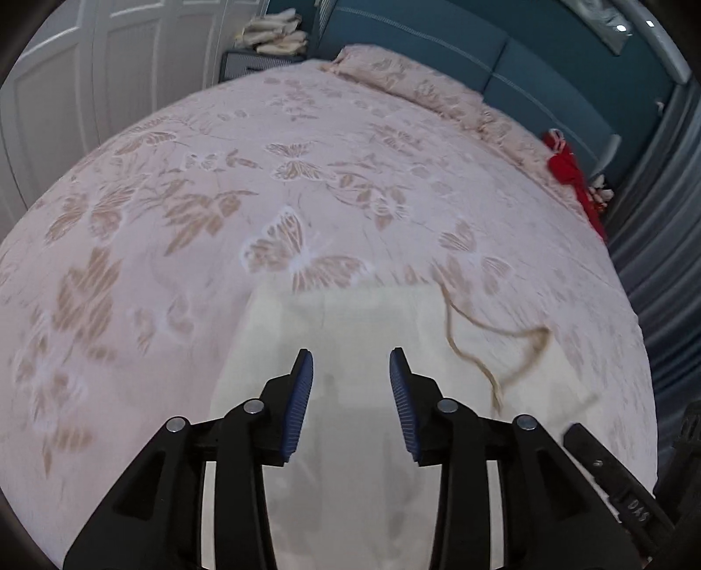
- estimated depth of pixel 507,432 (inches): 2.5
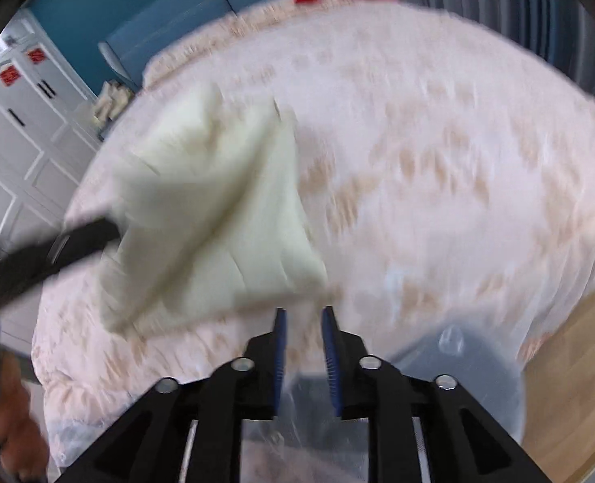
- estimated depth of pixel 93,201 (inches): 23.1
